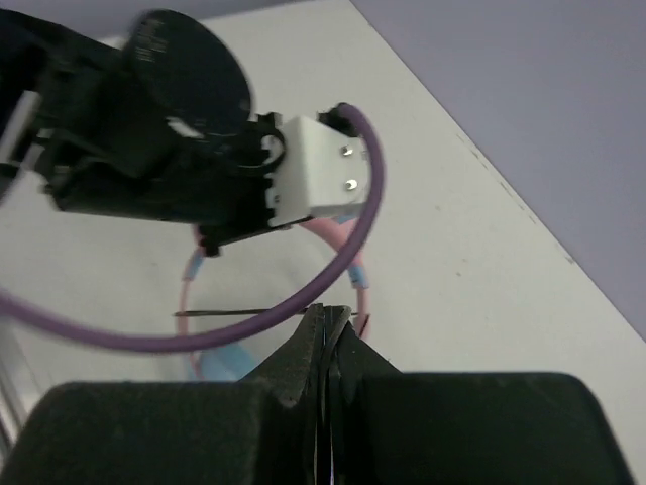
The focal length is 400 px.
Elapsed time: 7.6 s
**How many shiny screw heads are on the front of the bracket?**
There are two shiny screw heads on the front of the bracket.

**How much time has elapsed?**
The elapsed time is 7.6 seconds.

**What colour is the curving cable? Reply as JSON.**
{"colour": "purple"}

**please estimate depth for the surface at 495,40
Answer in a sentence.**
It's 59.1 cm away.

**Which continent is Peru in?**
Peru is in South America.

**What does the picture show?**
Black gripper fingers point towards a pink and light blue ring-shaped object on a pale surface, with black machinery, a white bracket and a curving purple cable in front of it.

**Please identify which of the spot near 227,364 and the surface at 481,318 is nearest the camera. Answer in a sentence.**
Pretty sure it's the spot near 227,364.

